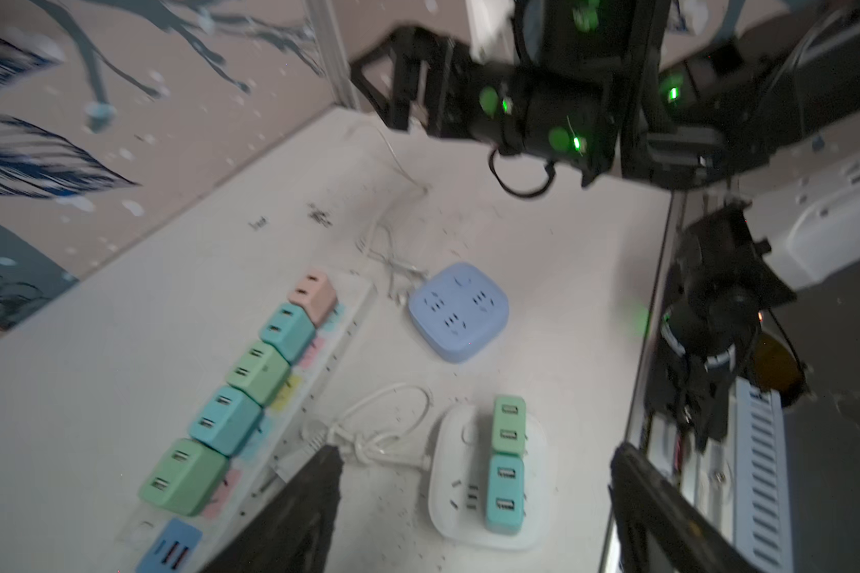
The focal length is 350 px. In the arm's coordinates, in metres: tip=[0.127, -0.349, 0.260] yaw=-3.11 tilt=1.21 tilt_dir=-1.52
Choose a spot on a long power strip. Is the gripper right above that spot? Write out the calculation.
Long power strip: pixel (251, 482)
Where the gripper would land: (482, 556)
Error right in the picture ≈ -0.195 m
Error up in the picture ≈ 0.045 m
Picture right, in the arm's axes = (cos(yaw), sin(yaw)) = (cos(-3.11), sin(-3.11)) = (-1.000, -0.032)
Picture up, in the arm's axes = (-sin(yaw), cos(yaw)) = (0.032, -1.000)
Move = error right * picture right + error up * picture up = -0.195 * (-1.000, -0.032) + 0.045 * (0.032, -1.000) = (0.196, -0.039) m
Goal = tip + move = (0.127, -0.349) + (0.196, -0.039) = (0.323, -0.388) m
Distance to move = sqrt(0.196^2 + (-0.039)^2) = 0.200 m
Lined up (within 0.02 m)? 0.200 >= 0.02, so no
